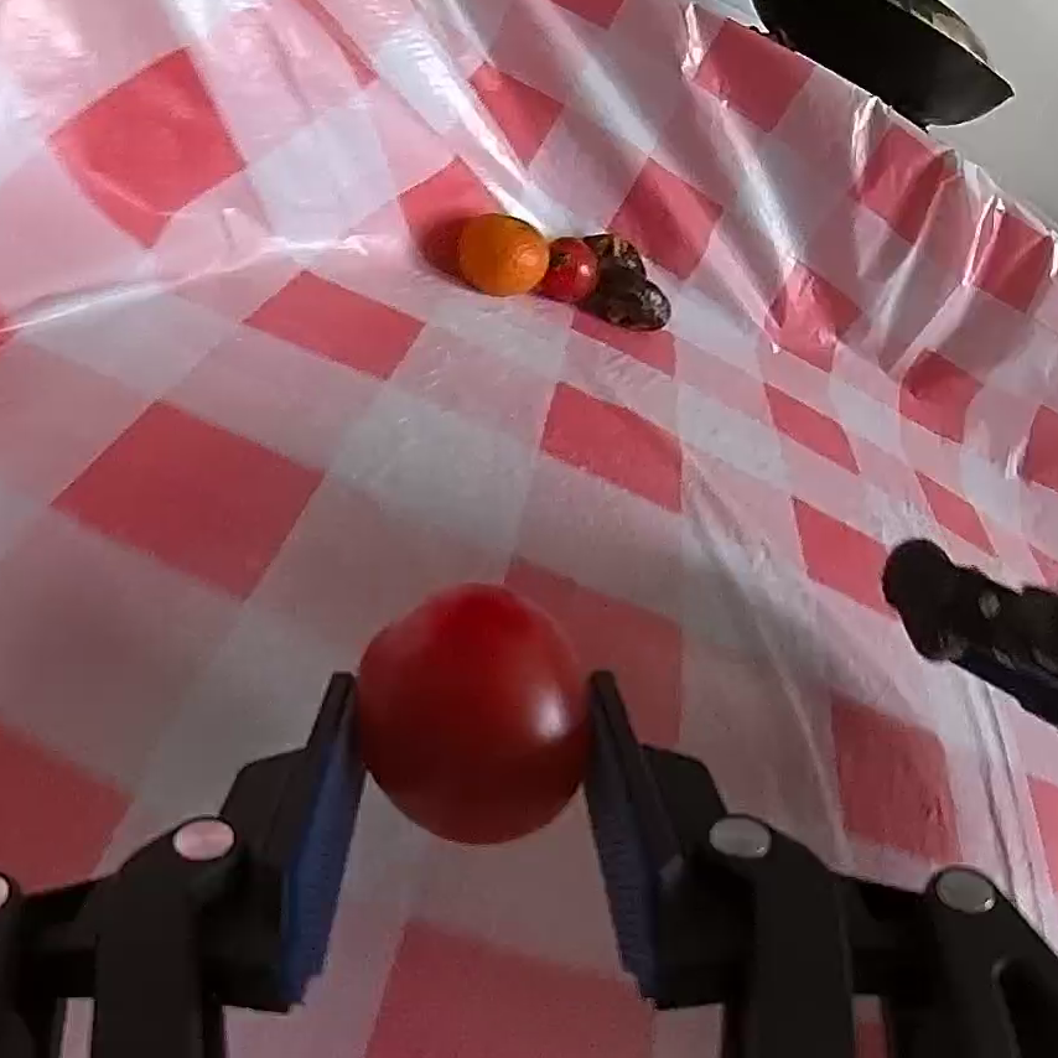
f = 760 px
The vertical direction in the picture that takes the small red tomato at <570, 268> to the black pan at <865, 16> is up.
The side of the image the large red tomato at <472, 710> must move toward to reach the black pan at <865, 16> is the right.
The answer for where the large red tomato at <472, 710> is vertically in the image relative to the small red tomato at <570, 268> is down.
Since the black pan at <865, 16> won't move, the small red tomato at <570, 268> must go to the right in the image to meet it.
Pushing the black pan at <865, 16> to the large red tomato at <472, 710> moves it, in depth from the camera, closer
Pushing the small red tomato at <570, 268> to the large red tomato at <472, 710> moves it, in depth from the camera, closer
